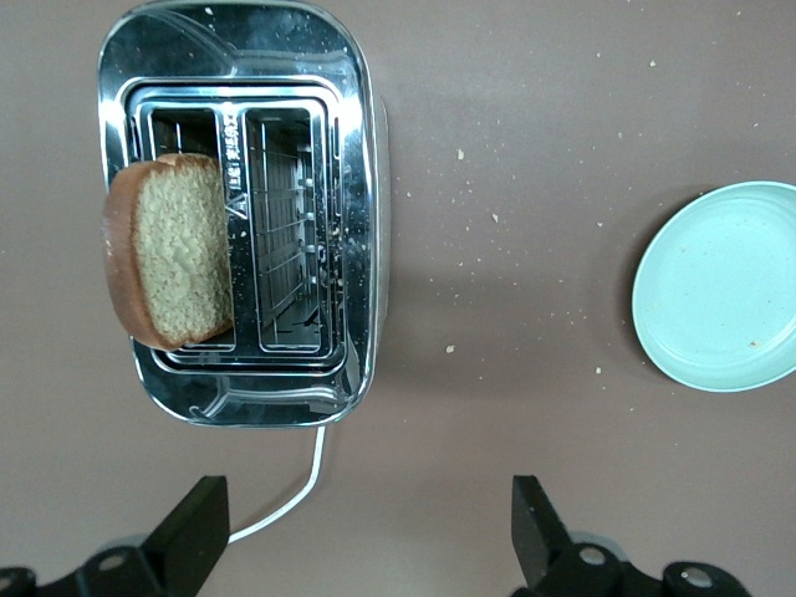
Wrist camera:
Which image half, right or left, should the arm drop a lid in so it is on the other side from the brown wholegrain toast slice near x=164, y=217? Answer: right
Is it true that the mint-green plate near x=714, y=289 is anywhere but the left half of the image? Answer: yes
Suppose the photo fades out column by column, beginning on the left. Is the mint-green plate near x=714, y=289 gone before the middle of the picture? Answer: no
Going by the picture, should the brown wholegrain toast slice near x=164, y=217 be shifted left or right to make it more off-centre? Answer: left
